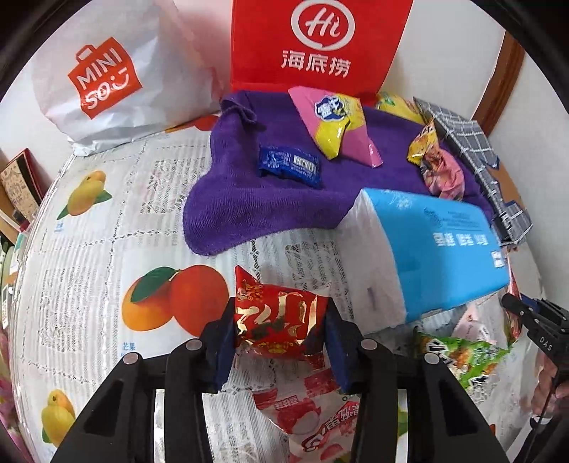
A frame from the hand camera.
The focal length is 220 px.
**Question:** Determine the distance from the fruit-print tablecloth at (x=107, y=249) to the blue tissue pack at (x=445, y=249). Measure in mm. Roughly is fine.
**Answer:** 253 mm

**Question:** Please report the distance between the lens and the point at (x=111, y=336). Measure in mm. Roughly is fine.
**Answer:** 112 mm

**Question:** Distance to the point at (x=141, y=246) exceeds distance to the blue tissue pack at (x=445, y=249) by how much, in mm? Roughly is fine.
**Answer:** 41 mm

**Question:** Need depth of the purple towel at (x=242, y=199) from the camera. Measure in mm. Roughly is fine.
**Answer:** 140 mm

**Question:** Using depth, how far is the blue packet at (x=288, y=166) from the purple towel at (x=242, y=199), in mm? Roughly is fine.
**Answer:** 67 mm

**Question:** Camera-to-blue packet at (x=288, y=166) range, in mm? Roughly is fine.
**Answer:** 183 mm

**Question:** I'm wondering how far the point at (x=141, y=246) is from the point at (x=243, y=427). Measure in mm. Roughly is fine.
**Answer:** 151 mm

